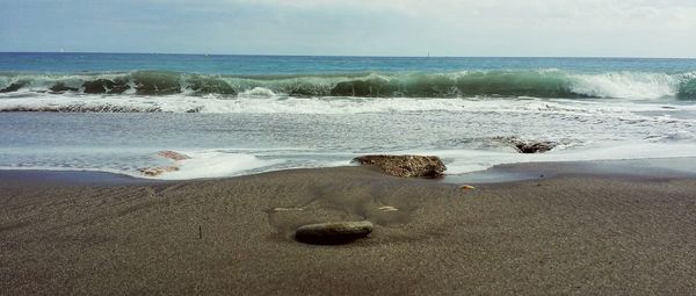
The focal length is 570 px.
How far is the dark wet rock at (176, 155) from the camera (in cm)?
642.4
